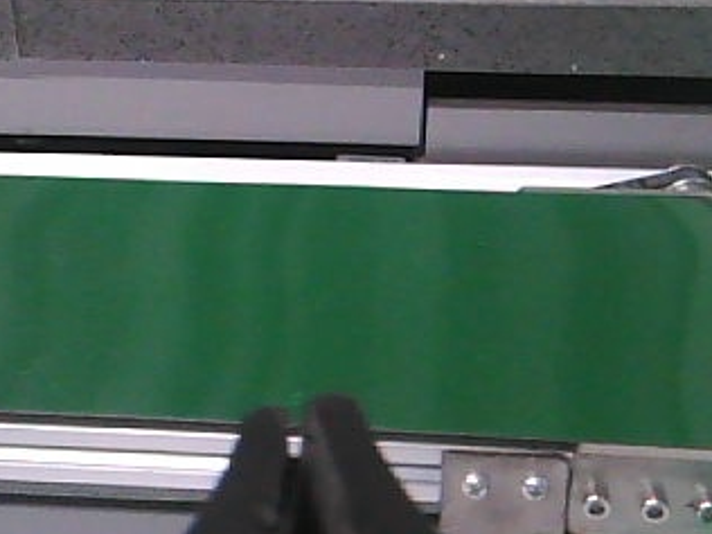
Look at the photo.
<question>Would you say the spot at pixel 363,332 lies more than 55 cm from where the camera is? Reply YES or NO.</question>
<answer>NO</answer>
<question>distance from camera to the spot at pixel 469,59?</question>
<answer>About 57.7 cm</answer>
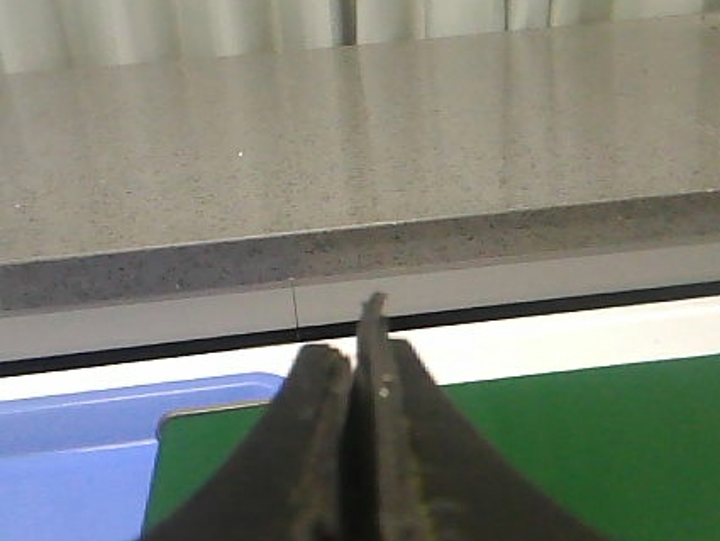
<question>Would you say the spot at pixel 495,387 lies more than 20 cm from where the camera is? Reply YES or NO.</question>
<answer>YES</answer>
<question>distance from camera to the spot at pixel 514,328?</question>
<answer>About 65.8 cm</answer>
